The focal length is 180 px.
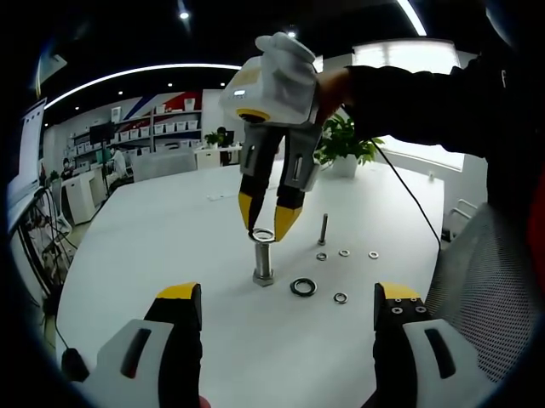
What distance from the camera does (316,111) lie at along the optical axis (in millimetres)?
150

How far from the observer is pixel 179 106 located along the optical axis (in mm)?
4204

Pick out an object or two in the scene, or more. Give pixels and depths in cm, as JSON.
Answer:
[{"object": "bolt", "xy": [262, 266], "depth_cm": 22.8}, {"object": "washer", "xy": [262, 235], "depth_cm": 21.8}]

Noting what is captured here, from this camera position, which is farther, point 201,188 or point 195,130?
point 195,130

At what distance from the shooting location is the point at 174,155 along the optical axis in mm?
1023

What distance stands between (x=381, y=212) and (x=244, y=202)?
44.8 cm

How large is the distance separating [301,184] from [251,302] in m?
0.157

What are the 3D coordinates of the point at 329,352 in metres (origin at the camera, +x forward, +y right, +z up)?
(0.138, 0.049, -0.149)

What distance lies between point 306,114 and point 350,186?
68.6 centimetres

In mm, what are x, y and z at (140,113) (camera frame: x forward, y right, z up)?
(3614, -4257, 2860)

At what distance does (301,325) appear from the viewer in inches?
6.85

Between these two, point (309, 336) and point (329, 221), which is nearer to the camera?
point (309, 336)

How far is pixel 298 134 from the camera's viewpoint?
0.532 ft

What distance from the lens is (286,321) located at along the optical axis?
179mm

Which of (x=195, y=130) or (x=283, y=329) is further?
(x=195, y=130)

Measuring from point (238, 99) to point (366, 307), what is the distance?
0.263 meters

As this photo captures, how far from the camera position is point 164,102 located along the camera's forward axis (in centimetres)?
390.2

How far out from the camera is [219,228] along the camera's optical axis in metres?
0.380
